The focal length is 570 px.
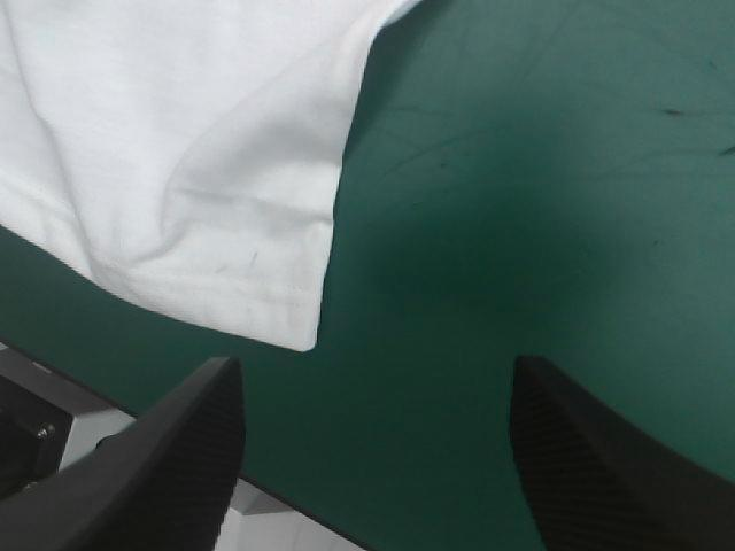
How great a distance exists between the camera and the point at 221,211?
0.201m

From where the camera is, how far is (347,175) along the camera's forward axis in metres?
0.190

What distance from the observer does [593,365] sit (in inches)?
7.18

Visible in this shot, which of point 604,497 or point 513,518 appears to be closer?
point 604,497

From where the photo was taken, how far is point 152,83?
0.198 metres

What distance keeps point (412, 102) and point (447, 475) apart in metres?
0.131

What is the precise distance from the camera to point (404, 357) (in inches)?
7.82

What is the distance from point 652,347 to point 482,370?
0.053 m

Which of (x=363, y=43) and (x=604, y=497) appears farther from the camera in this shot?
(x=363, y=43)

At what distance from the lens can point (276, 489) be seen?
225 mm

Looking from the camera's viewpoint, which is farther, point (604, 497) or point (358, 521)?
point (358, 521)

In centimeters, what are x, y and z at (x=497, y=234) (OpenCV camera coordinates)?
(4.2, -0.4, 18.1)

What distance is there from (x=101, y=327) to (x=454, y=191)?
151 mm

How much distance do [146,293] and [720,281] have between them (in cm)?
19.2

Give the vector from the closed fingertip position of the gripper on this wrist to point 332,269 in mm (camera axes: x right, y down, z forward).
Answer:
(-13, -25, 76)

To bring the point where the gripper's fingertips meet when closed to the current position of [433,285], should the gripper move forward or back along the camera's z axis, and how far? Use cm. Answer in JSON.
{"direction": "forward", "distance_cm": 6.8}

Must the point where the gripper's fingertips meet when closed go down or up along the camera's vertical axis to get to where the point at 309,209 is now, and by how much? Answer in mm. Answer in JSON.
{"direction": "up", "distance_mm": 46}

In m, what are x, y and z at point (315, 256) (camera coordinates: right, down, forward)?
(-0.018, 0.003, 0.198)

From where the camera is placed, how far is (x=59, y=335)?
235 mm

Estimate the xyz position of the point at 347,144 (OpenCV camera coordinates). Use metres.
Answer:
(-0.006, -0.035, 0.187)

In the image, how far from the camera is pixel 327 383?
209 millimetres

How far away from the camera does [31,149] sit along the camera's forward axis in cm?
21.7

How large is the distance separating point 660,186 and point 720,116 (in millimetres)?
24

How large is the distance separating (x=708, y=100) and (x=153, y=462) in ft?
0.540

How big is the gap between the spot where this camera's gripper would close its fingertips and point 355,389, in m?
0.086
